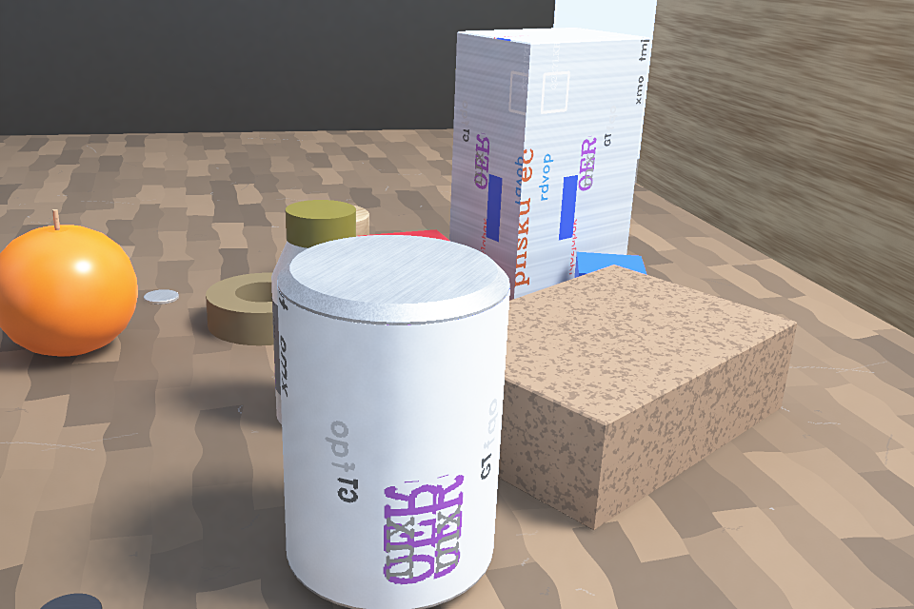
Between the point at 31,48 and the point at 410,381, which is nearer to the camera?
the point at 410,381

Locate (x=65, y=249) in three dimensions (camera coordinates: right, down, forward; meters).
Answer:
(-0.190, -0.027, 0.449)

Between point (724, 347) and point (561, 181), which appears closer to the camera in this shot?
point (724, 347)

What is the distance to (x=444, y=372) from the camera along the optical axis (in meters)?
0.273

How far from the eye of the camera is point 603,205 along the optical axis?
557mm

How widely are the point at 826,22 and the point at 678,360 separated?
567 millimetres

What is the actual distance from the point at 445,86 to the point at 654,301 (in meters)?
0.671

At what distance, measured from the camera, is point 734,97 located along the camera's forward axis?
0.973 meters

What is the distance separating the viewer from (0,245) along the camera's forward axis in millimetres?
637

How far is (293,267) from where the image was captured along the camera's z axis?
0.951 feet

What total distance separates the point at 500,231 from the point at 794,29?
0.497 m

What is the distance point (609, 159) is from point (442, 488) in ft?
1.023

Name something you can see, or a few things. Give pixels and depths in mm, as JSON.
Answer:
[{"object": "box", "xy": [629, 386], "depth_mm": 364}]

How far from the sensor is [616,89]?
53.3 centimetres

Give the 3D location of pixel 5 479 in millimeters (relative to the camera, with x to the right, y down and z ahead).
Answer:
(-181, 70, 370)

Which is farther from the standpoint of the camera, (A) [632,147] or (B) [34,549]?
(A) [632,147]

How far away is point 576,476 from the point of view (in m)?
0.352

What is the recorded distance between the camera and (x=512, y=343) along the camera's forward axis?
399 millimetres
